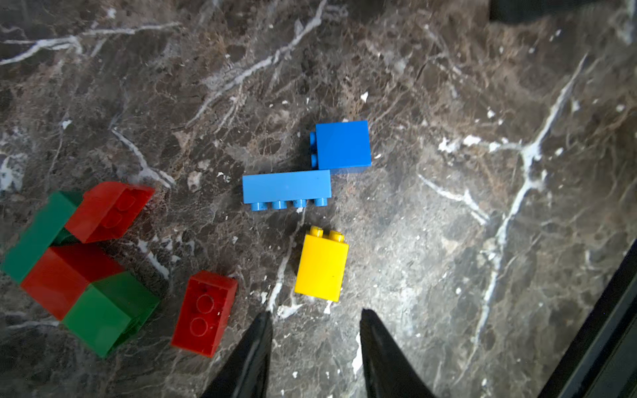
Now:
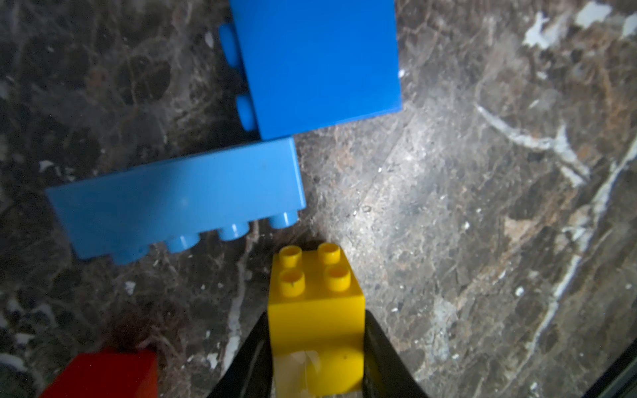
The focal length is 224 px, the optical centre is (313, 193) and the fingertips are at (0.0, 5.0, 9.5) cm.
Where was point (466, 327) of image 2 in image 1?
[423, 311]
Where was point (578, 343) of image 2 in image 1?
[513, 348]
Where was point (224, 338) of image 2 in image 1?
[273, 283]
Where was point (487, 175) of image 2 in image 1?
[427, 210]
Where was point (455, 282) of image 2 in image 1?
[413, 275]
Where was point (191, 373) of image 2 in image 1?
[250, 303]
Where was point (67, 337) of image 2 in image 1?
[195, 262]
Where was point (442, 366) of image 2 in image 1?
[409, 341]
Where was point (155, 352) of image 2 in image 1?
[236, 281]
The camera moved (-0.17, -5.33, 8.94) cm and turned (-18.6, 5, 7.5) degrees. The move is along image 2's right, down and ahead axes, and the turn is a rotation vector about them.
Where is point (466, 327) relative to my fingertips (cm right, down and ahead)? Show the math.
Same point in image 1: (423, 311)
Lens distortion: small
With the camera's turn undone = (423, 311) rotated by (18.6, -5, -7.5) degrees = (399, 215)
Parallax in y = 215 - 327 = -112 px
Pixels from centre = 215 - 193 = 22 px
Depth = (focal length * move down - pixels from centre * move ahead) / parallax = (224 * (-5.33) - 22 * 8.94) / (-112) = (-1193.92 - 196.68) / (-112) = -1390.6 / (-112) = 12.4 cm
Right of the camera: about 8.5 cm
Down from the camera: about 7.0 cm
Offset = (right, down, depth) - fingertips = (8.5, 7.0, 12.4) - (0.0, 5.0, 9.5) = (8.5, 2.0, 2.9) cm
Would closing now pinch that exact spot? no
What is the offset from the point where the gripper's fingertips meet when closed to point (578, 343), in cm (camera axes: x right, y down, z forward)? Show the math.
Same point in image 1: (513, 348)
Lens distortion: small
With the camera's turn undone = (513, 348) rotated by (18.6, -5, -7.5) degrees = (469, 232)
Parallax in y = 232 - 343 = -111 px
Pixels from centre = 232 - 193 = 39 px
Depth = (focal length * move down - pixels from centre * move ahead) / parallax = (224 * (-5.33) - 39 * 8.94) / (-111) = (-1193.92 - 348.66) / (-111) = -1542.58 / (-111) = 13.9 cm
Right of the camera: about 16.5 cm
Down from the camera: about 8.8 cm
Offset = (right, down, depth) - fingertips = (16.5, 8.8, 13.9) - (0.0, 5.0, 9.5) = (16.5, 3.8, 4.4) cm
Would closing now pinch that exact spot? no
